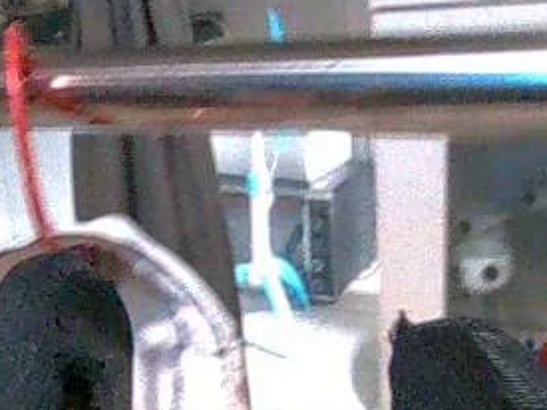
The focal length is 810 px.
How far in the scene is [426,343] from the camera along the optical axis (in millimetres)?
94

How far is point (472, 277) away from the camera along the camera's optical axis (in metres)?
0.812

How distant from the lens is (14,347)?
0.072 metres

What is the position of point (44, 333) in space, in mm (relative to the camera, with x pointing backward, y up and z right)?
(-75, -12, -22)

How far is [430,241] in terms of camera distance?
787mm

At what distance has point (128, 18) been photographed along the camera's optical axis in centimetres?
110.8

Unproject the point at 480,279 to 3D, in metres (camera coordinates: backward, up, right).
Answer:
(-0.814, -0.076, 0.204)

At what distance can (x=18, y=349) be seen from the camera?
72 millimetres

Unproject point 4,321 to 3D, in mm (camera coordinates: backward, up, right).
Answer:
(-77, -12, -27)

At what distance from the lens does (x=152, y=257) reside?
242 millimetres

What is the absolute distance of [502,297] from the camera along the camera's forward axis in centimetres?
81.7

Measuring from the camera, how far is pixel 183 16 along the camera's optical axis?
110.4cm
